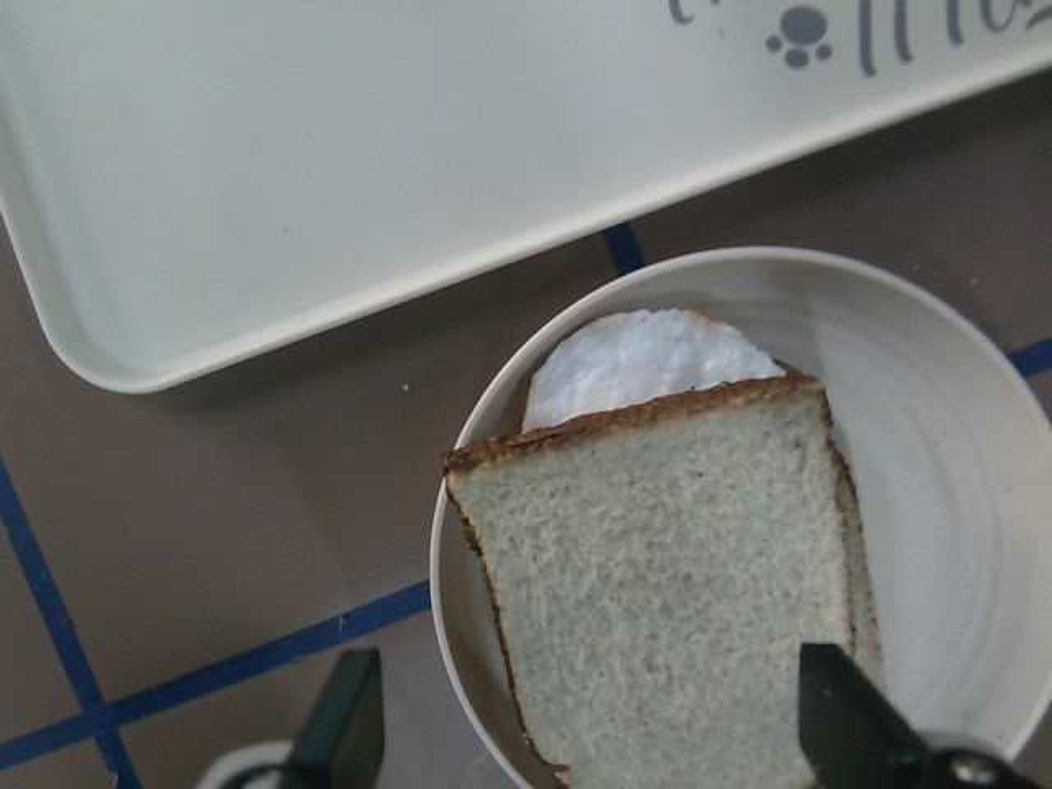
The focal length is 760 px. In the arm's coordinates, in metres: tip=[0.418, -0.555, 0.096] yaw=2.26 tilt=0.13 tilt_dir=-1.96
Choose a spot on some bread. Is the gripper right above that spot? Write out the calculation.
Bread: at (674, 576)
Going straight down, the gripper lands at: (584, 594)
Offset right in the picture ≈ 0.026 m
Offset up in the picture ≈ 0.005 m
Picture right, in the arm's axes = (cos(yaw), sin(yaw)) = (cos(2.26), sin(2.26)) = (-0.636, 0.772)
Picture up, in the arm's axes = (-sin(yaw), cos(yaw)) = (-0.772, -0.636)
Move = offset right * picture right + offset up * picture up = 0.026 * (-0.636, 0.772) + 0.005 * (-0.772, -0.636) = (-0.020, 0.017) m
New position = tip + move = (0.418, -0.555) + (-0.020, 0.017) = (0.398, -0.538) m
Distance to move = sqrt((-0.020)^2 + 0.017^2) = 0.026 m
Lined up (within 0.02 m)? 0.026 >= 0.02, so no
